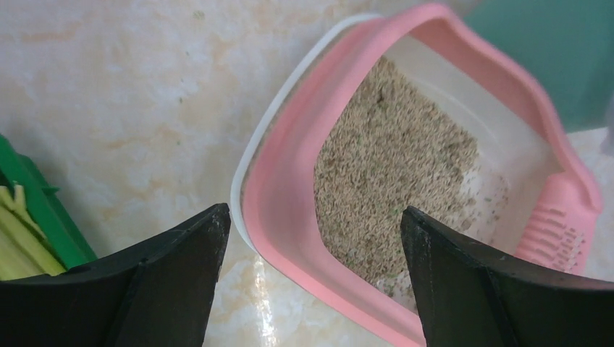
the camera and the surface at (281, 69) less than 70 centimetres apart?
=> Yes.
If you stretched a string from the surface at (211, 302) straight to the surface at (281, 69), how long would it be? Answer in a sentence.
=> I get 30.5 centimetres.
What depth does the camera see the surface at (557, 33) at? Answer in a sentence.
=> The surface at (557, 33) sits about 27.7 centimetres away.
